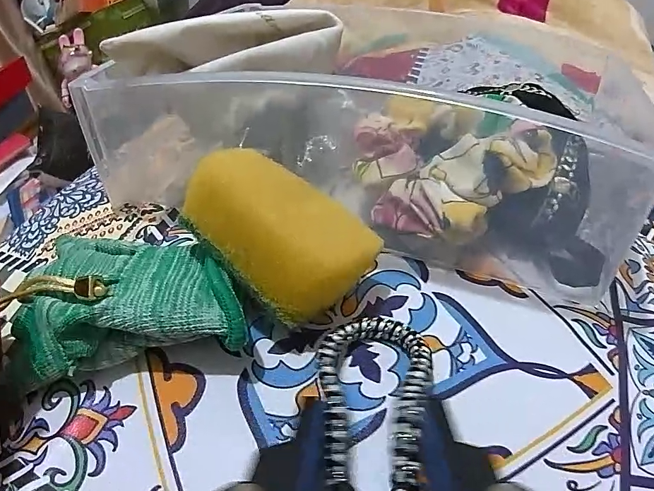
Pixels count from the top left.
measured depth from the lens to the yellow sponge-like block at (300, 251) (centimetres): 12.9
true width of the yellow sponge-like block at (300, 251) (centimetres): 3.8
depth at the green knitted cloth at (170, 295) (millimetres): 133
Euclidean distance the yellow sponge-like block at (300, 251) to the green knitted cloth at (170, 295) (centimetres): 4.7
